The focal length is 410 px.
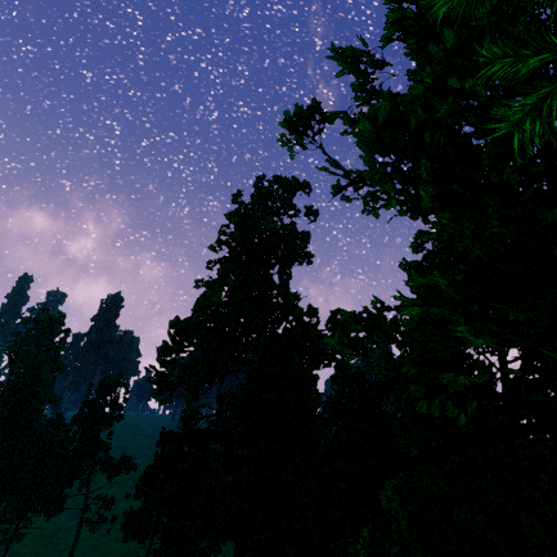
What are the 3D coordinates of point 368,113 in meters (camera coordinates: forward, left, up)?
(14.32, -3.35, 6.13)

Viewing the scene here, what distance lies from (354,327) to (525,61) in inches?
268

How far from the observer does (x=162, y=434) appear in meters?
66.0

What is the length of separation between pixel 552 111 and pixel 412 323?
3.94m

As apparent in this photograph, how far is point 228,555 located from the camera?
80.7 m

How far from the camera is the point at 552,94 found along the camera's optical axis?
1736 millimetres

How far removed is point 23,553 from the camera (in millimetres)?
80432

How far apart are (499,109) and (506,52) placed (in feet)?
1.05

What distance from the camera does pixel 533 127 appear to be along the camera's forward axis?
5.89 ft

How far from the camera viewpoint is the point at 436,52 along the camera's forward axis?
18.1 feet

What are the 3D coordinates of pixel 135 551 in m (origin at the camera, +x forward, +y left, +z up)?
(80.81, 23.88, -46.03)

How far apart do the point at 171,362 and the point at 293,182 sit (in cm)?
2724

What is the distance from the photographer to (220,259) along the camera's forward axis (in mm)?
48918

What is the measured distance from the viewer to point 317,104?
38.9 feet

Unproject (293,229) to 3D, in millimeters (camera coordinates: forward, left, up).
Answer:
(49297, -2034, 6140)

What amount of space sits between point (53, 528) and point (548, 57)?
354 feet

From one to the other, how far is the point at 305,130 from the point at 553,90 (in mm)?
11322

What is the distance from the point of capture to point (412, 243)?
1903 cm
